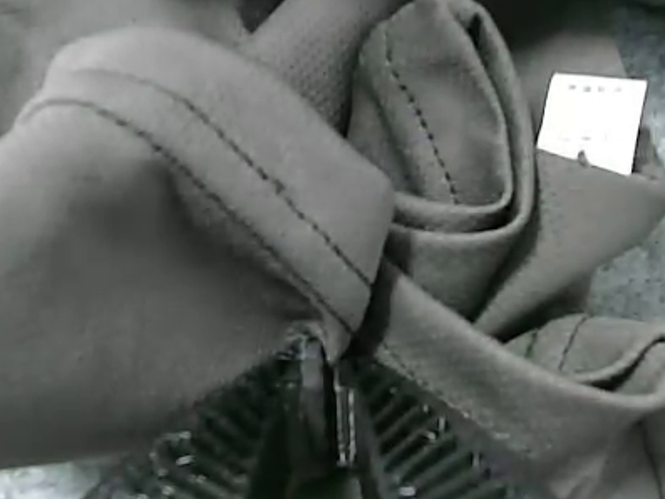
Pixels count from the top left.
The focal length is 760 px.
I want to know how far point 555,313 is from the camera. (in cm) 13.5 cm.
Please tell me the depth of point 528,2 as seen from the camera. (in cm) 14.6 cm.
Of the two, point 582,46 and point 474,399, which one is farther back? Point 582,46.
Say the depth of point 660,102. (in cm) 14.6 cm.
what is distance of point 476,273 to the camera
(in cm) 13.0 cm.
